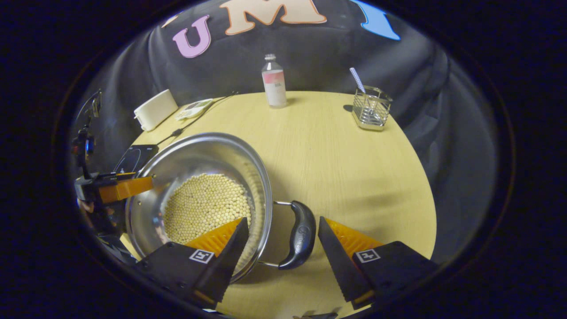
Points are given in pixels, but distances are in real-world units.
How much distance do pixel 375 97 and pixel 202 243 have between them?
0.384 meters

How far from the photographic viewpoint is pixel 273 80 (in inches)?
12.79

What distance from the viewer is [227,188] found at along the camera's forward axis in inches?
8.16

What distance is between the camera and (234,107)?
1.435 ft

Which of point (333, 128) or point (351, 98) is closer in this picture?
point (333, 128)

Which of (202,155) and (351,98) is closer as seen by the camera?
(202,155)

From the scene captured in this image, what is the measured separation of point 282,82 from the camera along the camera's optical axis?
34.2 cm

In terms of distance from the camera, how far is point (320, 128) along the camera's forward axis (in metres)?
0.318

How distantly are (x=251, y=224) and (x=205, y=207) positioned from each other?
0.083 m

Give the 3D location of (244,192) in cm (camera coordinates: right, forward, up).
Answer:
(-6.0, 20.2, -5.0)

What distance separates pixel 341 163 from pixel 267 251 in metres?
0.204

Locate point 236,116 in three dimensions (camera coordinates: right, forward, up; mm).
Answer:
(-147, 392, 162)

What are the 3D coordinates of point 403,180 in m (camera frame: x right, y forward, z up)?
(0.228, 0.200, -0.038)

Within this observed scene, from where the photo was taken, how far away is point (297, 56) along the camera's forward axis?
0.374 meters

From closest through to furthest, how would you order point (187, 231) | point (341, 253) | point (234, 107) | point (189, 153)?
point (341, 253) < point (187, 231) < point (189, 153) < point (234, 107)

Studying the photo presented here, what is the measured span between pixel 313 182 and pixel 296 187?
0.030m

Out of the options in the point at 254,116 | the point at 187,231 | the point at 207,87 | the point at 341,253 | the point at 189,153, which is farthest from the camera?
the point at 207,87

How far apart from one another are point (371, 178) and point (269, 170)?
0.600 feet

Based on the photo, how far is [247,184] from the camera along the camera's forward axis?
194 millimetres

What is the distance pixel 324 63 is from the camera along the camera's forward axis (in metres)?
0.381

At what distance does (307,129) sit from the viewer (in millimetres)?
318

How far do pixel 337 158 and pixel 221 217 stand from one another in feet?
0.749

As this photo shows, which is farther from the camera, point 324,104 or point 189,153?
point 324,104
